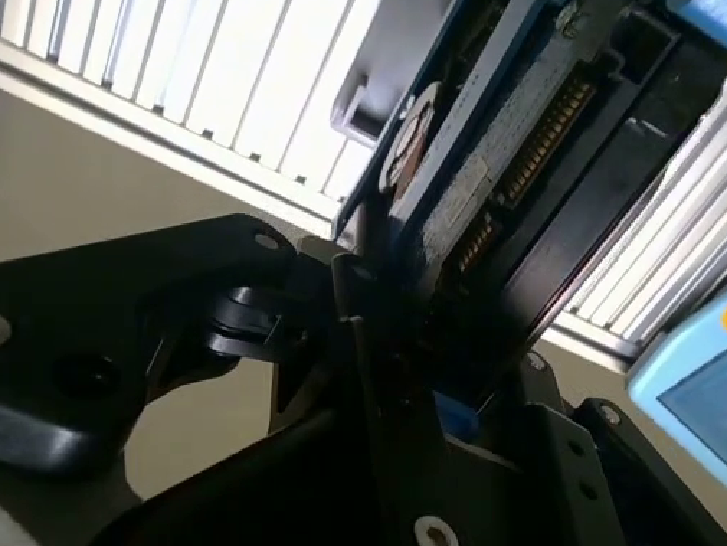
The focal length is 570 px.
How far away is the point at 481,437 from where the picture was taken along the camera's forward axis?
0.115 meters

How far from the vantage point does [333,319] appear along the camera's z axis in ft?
0.371

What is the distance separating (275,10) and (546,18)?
0.346 metres

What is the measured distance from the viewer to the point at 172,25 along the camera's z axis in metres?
0.431

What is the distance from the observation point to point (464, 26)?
179 mm

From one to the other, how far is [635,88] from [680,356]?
1.576 feet

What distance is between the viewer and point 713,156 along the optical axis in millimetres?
447

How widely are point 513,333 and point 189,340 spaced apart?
2.44 inches

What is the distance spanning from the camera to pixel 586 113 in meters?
0.100

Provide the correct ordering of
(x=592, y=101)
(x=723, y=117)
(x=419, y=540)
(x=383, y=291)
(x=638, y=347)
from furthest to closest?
(x=638, y=347) → (x=723, y=117) → (x=383, y=291) → (x=592, y=101) → (x=419, y=540)

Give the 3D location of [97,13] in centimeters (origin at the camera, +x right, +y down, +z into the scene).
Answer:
(-19.4, -18.9, 43.1)

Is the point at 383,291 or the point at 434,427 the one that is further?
the point at 383,291

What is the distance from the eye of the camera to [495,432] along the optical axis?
0.113 meters

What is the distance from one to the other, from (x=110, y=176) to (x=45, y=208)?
0.198 m

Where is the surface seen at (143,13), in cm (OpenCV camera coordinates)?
(-16.0, -18.9, 42.9)

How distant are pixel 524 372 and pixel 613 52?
0.064 metres

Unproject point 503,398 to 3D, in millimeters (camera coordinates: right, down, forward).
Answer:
(29, 26, 118)

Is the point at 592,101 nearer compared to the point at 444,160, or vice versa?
the point at 592,101

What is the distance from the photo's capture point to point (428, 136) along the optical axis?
0.166m

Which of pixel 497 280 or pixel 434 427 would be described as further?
pixel 497 280

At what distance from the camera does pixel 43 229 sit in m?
1.456

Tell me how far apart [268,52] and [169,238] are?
37.2cm

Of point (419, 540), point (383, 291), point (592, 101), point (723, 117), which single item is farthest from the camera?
point (723, 117)
